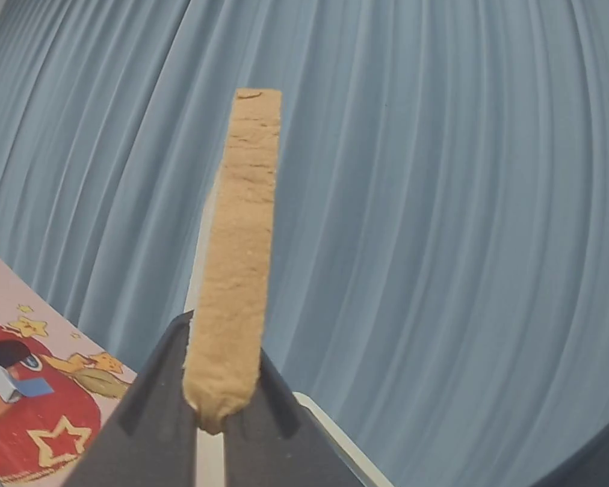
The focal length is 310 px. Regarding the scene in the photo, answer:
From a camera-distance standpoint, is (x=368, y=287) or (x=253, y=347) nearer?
(x=253, y=347)

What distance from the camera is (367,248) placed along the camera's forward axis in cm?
98.5

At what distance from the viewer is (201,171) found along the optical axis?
1.12 metres

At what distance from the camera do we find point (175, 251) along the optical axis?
111.1cm

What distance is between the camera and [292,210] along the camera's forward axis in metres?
1.02

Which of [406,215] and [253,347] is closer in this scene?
[253,347]

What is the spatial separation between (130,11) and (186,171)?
1072 mm

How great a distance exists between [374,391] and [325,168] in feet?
2.29

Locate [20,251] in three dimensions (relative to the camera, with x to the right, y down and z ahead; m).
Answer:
(-1.526, 0.142, 1.290)

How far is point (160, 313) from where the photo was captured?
3.630ft

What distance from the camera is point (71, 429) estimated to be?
0.32 meters

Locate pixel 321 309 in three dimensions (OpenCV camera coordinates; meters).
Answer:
(0.055, 0.202, 1.003)

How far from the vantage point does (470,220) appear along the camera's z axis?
2.993 feet

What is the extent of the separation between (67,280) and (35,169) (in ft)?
2.44

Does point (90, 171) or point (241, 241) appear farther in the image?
point (90, 171)

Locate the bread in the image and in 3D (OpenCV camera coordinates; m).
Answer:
(240, 250), at (-0.014, 0.002, 0.072)

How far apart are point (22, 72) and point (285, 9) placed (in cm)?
206.4

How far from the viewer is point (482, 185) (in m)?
0.90
